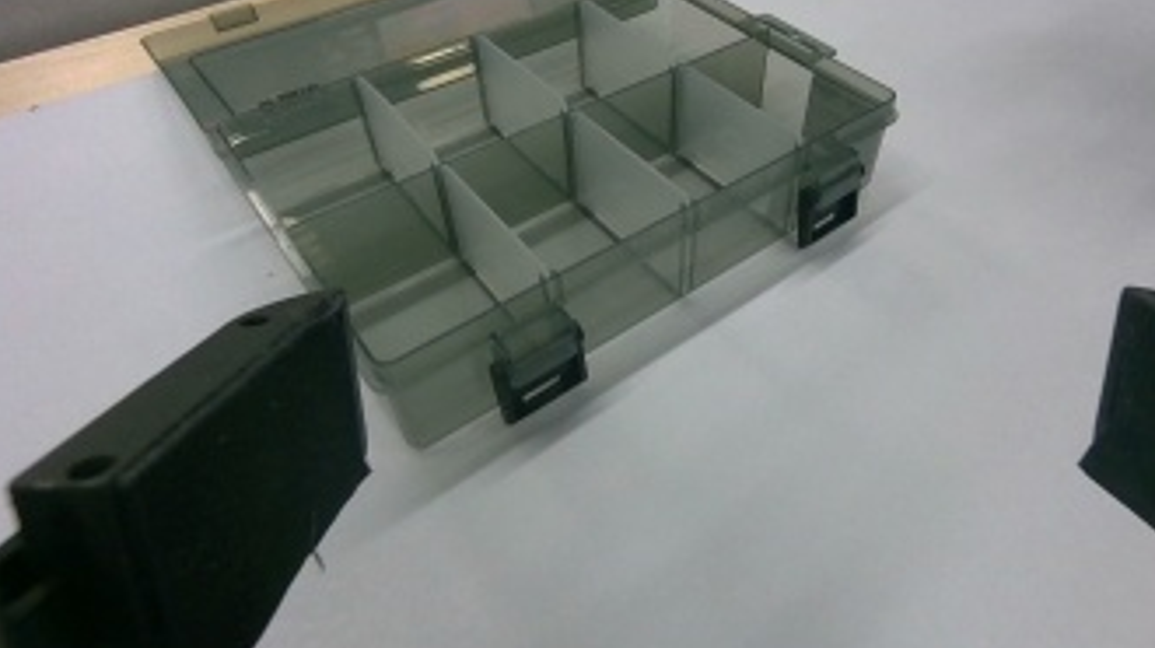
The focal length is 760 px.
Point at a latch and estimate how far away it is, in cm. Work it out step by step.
Position in the image: (537, 373)
Opposite edges: (495, 382), (582, 344)
Size in the image = √((582 - 495)² + (382 - 344)²) = 95 px
Actual size ≈ 2.5 cm
Depth = focal length × actual size / size in the image = 760 × 2.5 / 95 = 20.0 cm
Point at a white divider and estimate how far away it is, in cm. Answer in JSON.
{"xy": [736, 138], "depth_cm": 26.6}
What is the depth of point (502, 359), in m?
0.191
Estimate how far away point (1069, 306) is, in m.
0.252
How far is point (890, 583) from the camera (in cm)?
18.3
